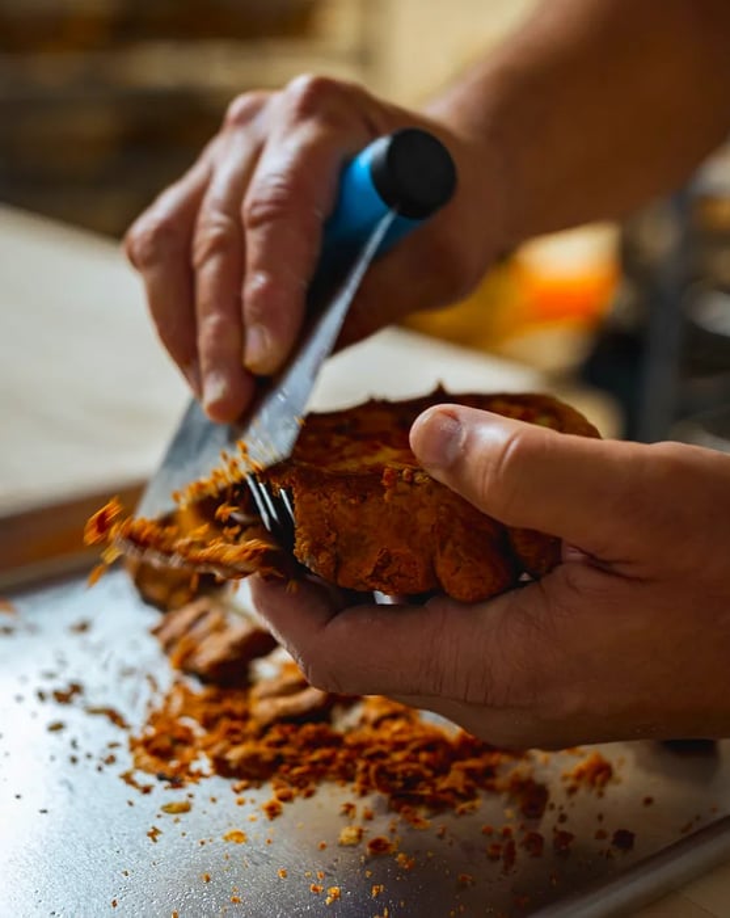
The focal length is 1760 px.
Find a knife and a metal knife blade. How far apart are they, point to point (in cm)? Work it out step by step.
Knife: pixel (338, 276), depth: about 55.6 cm
Metal knife blade: pixel (265, 409), depth: about 53.3 cm
Offset in the image plane: about 4.8 cm
Depth offset = 55.6 - 53.3 = 2.3 cm
Straight-line distance = sqrt(offset in the image plane^2 + depth offset^2) = sqrt(4.8^2 + 2.3^2) = 5.3 cm
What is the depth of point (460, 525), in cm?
47.6
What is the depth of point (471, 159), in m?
0.619
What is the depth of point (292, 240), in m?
0.543
